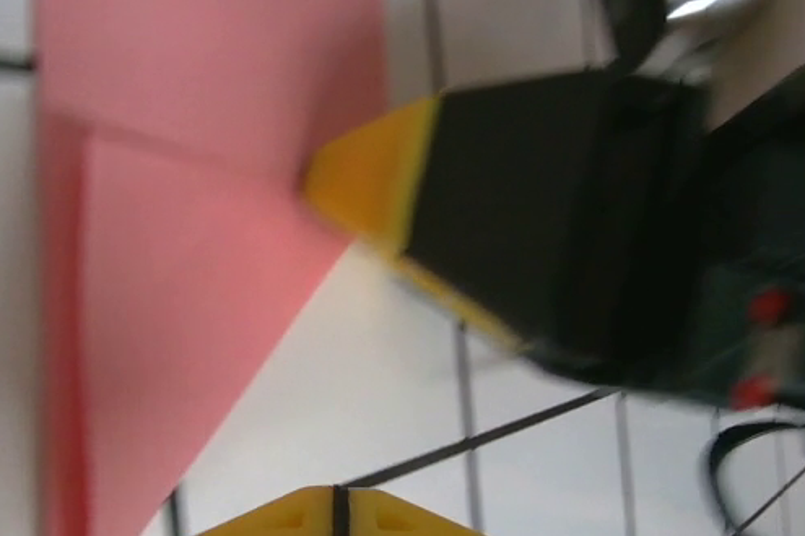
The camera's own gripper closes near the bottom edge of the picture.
Operator: The gripper should point straight at the pink sheet at <210, 31>. How far must it move in each in-plane direction in mm?
Robot: 30 millimeters left, then 59 millimeters up
Operator: The pink sheet at <210, 31>: still ahead of the fingertips after they advance 45 millimeters in the direction they face? (yes/no)
Robot: yes
